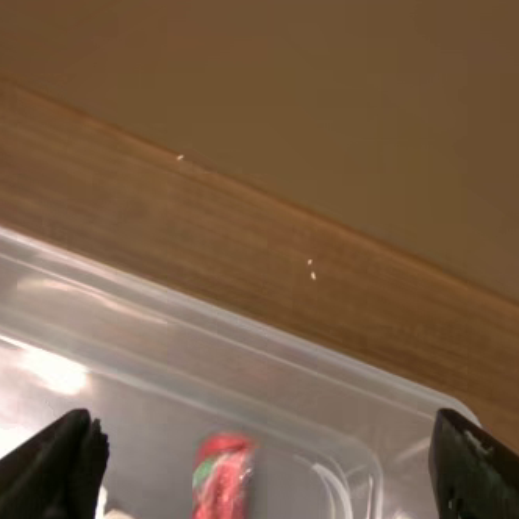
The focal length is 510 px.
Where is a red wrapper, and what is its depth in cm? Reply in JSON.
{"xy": [224, 463], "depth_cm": 28.7}
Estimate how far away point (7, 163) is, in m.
0.378
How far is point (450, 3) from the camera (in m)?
0.268
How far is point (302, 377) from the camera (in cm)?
24.3
